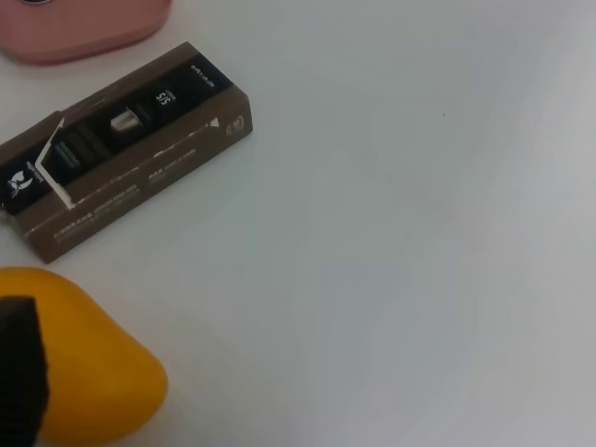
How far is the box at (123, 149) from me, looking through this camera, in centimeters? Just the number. 40.9
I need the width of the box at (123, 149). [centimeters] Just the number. 7.2
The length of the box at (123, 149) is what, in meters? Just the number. 0.150
